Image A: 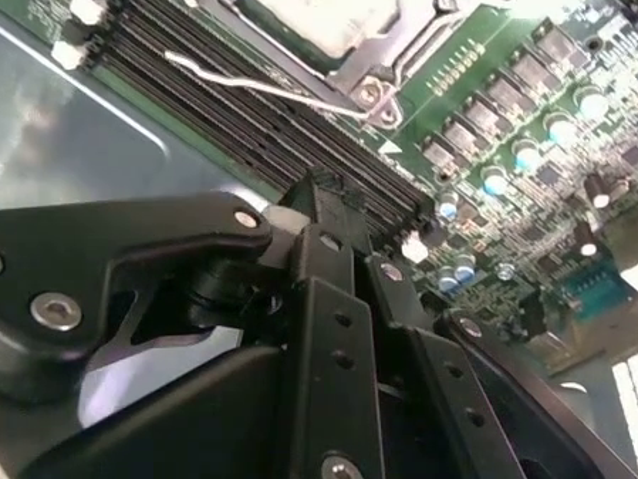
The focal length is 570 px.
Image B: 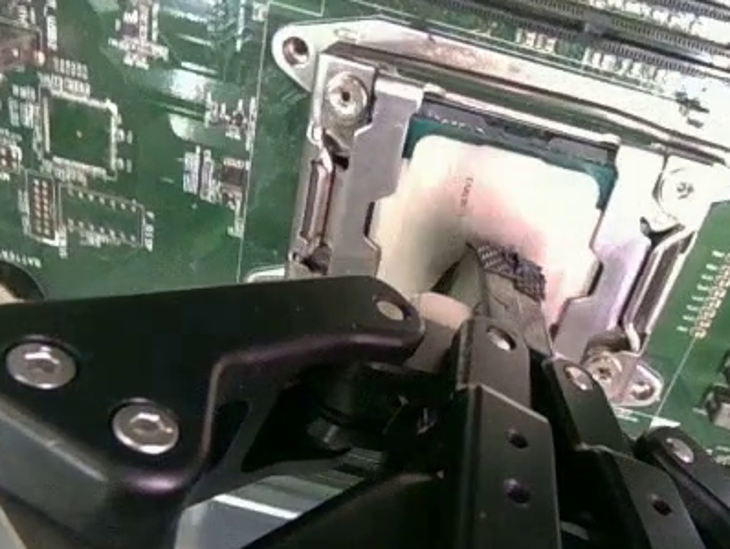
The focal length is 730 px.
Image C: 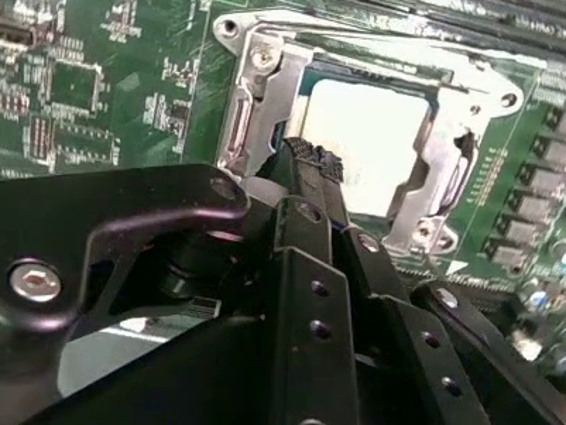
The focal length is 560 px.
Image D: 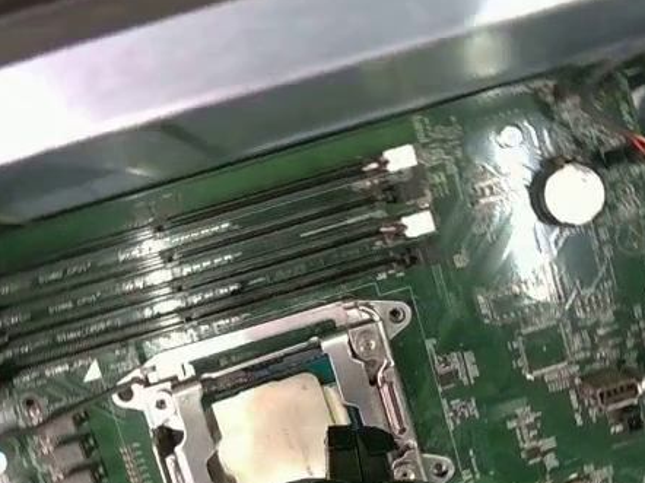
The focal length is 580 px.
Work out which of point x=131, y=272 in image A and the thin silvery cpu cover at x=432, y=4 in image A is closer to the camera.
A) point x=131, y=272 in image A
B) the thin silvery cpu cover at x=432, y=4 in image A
A) point x=131, y=272 in image A

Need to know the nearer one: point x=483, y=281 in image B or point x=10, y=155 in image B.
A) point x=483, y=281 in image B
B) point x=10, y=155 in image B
A) point x=483, y=281 in image B

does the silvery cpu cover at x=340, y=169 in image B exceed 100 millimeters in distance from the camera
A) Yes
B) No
A) Yes

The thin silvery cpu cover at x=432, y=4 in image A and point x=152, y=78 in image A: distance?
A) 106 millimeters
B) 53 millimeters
A) 106 millimeters

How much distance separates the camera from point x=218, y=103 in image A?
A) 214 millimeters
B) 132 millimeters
A) 214 millimeters

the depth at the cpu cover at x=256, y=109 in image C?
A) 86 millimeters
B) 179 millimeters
B) 179 millimeters

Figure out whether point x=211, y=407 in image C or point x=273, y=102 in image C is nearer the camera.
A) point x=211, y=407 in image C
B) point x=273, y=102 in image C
A) point x=211, y=407 in image C

